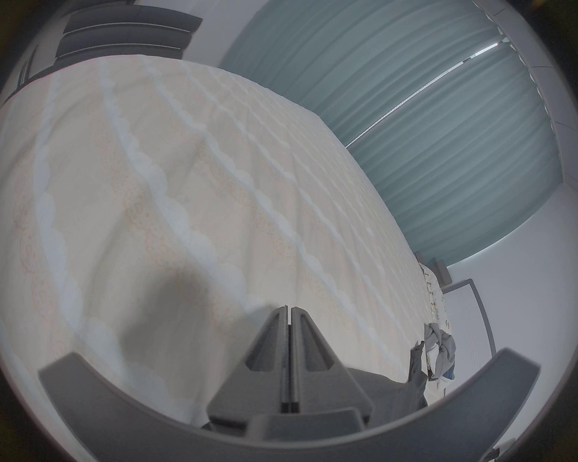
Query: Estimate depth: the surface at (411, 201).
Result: 45.3 inches
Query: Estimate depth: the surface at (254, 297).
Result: 4.0 inches
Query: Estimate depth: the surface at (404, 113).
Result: 32.8 inches
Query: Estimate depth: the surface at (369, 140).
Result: 41.8 inches
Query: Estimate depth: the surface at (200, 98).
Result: 6.5 inches
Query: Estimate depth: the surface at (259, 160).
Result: 7.2 inches
